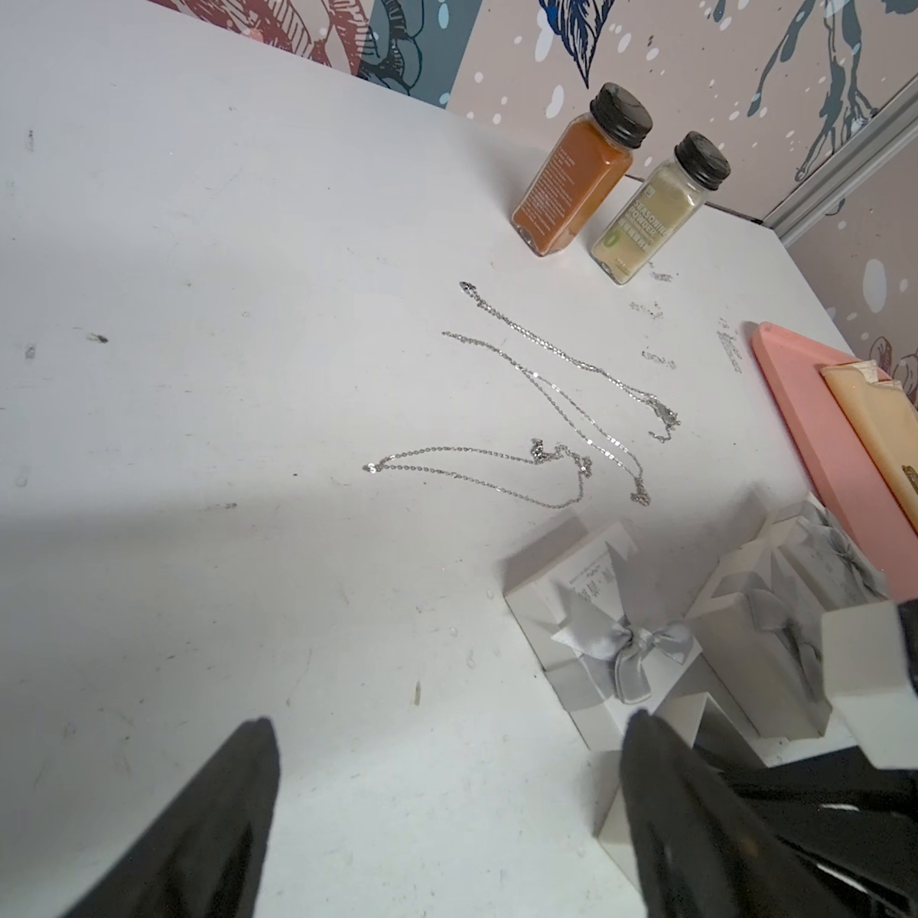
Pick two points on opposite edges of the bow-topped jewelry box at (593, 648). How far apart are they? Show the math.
Actual span ~ 6.5 cm
Edges: (548, 678), (661, 605)
Apparent span = sqrt((661 - 548)**2 + (678 - 605)**2) = 135 px
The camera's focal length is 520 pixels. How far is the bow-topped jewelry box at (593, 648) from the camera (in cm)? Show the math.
Depth = focal length * actual span / apparent span = 520 * 6.5 / 135 = 25.0 cm
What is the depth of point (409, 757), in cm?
19.9
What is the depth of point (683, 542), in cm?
33.1
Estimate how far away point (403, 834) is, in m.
0.187
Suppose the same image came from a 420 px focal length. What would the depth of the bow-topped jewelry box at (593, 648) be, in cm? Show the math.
Depth = focal length * actual span / apparent span = 420 * 6.5 / 135 = 20.2 cm
